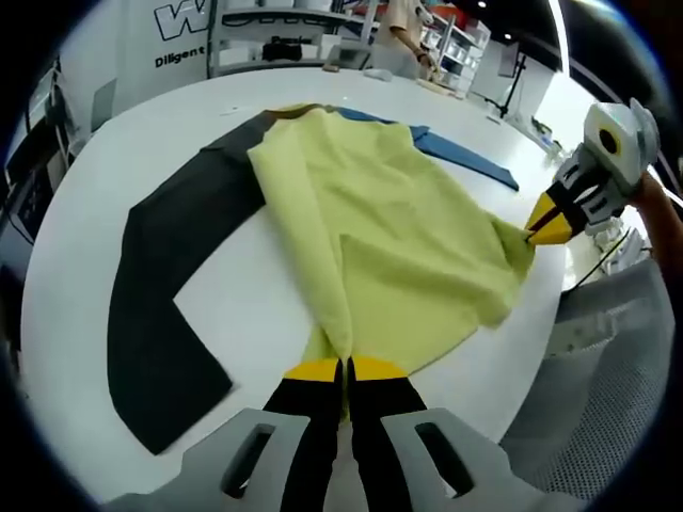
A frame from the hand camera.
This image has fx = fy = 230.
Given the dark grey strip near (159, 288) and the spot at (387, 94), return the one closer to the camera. the dark grey strip near (159, 288)
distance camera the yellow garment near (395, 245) 0.176 meters
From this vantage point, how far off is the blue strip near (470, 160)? 0.351 meters
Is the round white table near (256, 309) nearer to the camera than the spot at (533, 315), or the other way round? the round white table near (256, 309)
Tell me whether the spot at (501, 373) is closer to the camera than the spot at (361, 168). yes
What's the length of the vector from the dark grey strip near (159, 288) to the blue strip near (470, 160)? 0.477 meters
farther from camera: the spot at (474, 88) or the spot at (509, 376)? the spot at (474, 88)
